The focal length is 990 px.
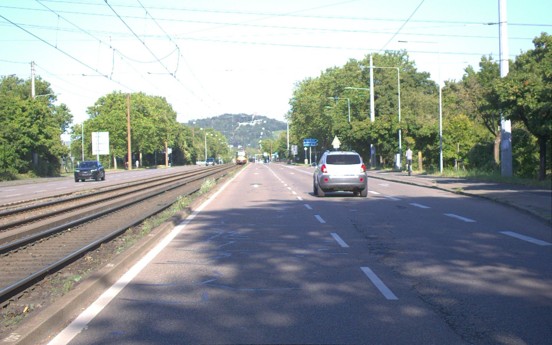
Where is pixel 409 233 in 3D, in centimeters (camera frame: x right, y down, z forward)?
(269, 126, 1958)

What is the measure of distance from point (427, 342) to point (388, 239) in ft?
32.6

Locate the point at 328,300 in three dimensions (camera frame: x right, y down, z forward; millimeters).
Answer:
(596, 1429, 10771)

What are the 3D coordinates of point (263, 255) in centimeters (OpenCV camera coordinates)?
(-17, 136, 1561)

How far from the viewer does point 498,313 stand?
9.79 m

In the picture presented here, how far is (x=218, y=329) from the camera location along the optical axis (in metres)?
8.94

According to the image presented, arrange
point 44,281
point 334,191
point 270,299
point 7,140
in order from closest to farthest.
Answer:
point 270,299
point 44,281
point 334,191
point 7,140

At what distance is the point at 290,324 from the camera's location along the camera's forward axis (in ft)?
30.2

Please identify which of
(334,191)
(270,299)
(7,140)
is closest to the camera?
(270,299)

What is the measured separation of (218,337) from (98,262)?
7169 millimetres

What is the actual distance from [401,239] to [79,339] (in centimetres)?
1043

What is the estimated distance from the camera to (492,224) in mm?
21799

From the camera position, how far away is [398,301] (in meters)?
10.6

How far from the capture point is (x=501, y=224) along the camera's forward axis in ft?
71.1

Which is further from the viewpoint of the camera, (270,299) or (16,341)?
(270,299)

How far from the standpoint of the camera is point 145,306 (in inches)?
405

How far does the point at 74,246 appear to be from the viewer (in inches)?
748

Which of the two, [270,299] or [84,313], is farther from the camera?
[270,299]

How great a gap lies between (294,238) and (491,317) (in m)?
9.30

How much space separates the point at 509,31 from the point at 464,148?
25.0 metres

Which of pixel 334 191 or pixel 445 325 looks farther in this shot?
pixel 334 191

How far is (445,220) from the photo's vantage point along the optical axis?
23.2 metres

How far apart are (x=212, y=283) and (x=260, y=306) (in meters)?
1.84
